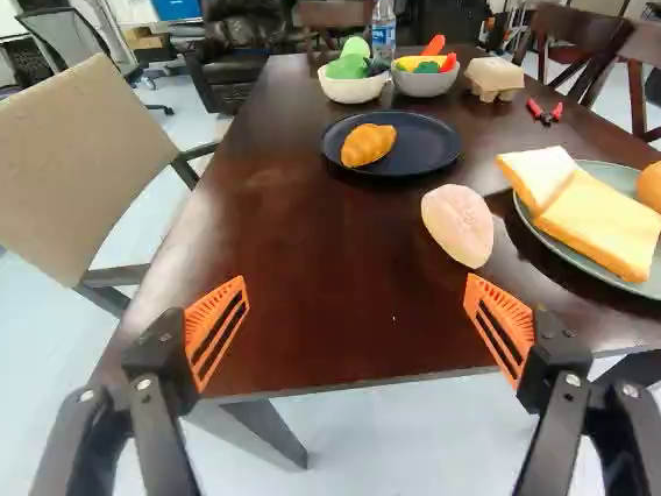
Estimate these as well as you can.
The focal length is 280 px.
[request] Using a camera-centered coordinate system with x forward, y left, z up, where is the golden croissant, in millimetres?
[reply] (439, -22, 137)
